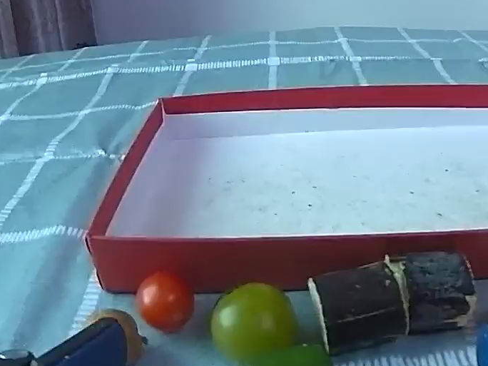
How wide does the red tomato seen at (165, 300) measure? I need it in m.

Best guess: 0.027 m.

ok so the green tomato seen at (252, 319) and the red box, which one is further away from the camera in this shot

The red box is the more distant one.

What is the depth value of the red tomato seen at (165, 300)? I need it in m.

0.225 m, roughly.

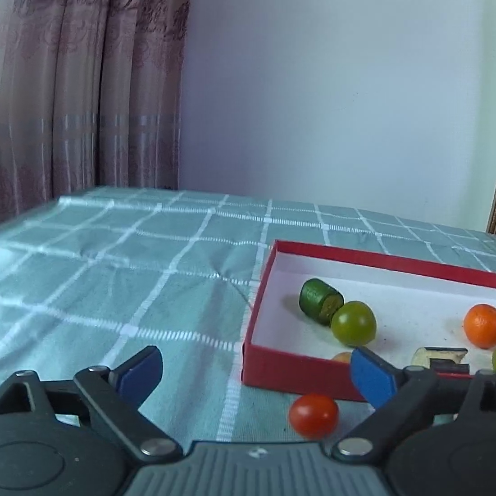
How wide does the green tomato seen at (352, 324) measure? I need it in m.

Best guess: 0.033 m.

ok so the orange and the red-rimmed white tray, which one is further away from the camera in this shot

The red-rimmed white tray is the more distant one.

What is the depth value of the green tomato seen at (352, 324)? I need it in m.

0.240 m, roughly.

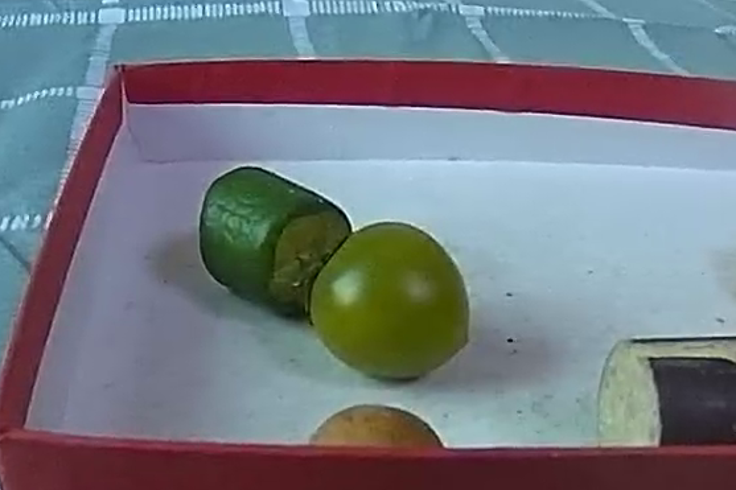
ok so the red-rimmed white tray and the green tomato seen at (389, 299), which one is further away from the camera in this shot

The red-rimmed white tray is the more distant one.

